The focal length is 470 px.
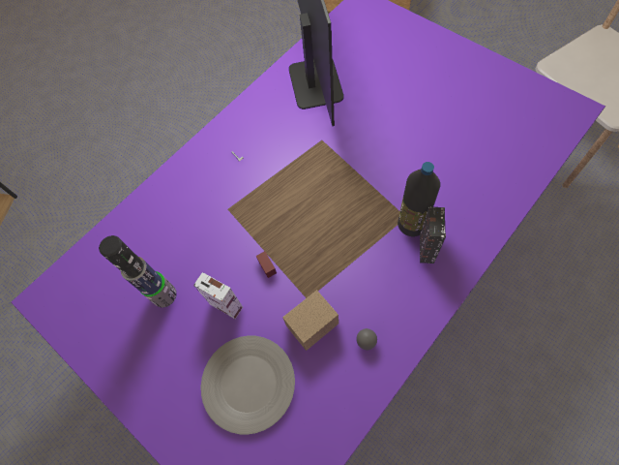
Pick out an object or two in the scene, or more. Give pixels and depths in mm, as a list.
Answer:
- can (120, 256): 1084 mm
- box (311, 320): 1246 mm
- block (266, 264): 1379 mm

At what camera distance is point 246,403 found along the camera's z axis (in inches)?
49.23

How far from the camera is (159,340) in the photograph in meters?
1.345

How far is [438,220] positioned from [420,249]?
174 mm

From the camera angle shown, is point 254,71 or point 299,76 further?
point 254,71

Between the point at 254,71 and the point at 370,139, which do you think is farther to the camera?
the point at 254,71

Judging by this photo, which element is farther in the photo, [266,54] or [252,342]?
[266,54]

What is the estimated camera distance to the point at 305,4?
1.505 metres

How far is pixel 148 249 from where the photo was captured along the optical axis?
1.473 m

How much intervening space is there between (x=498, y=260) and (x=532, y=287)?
0.179 meters

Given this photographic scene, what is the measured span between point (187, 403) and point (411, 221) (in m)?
0.791

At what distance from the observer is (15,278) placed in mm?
2252

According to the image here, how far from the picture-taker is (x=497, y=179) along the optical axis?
4.911 ft

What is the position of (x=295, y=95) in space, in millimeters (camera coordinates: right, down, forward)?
(-50, -489, 1691)

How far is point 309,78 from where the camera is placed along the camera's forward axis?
166.0 centimetres

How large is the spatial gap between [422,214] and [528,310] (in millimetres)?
1025

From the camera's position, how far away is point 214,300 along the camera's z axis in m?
1.268

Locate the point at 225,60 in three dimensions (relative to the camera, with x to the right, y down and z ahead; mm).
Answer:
(-491, -1008, 2779)
